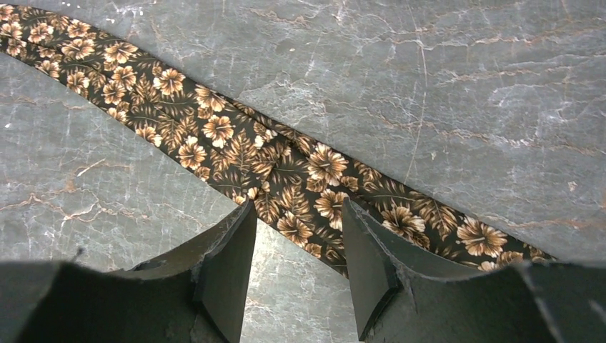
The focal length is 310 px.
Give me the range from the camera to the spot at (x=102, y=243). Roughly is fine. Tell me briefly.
Approximately 25 centimetres.
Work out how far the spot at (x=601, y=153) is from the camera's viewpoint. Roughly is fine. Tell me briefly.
About 16 centimetres from the camera.
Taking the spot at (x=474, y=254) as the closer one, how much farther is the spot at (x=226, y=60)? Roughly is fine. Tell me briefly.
About 6 centimetres.
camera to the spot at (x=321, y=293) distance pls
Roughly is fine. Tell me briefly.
Roughly 20 centimetres.
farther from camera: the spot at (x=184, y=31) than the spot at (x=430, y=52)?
yep
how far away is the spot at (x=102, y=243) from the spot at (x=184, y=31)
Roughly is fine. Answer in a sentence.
It's about 19 centimetres.
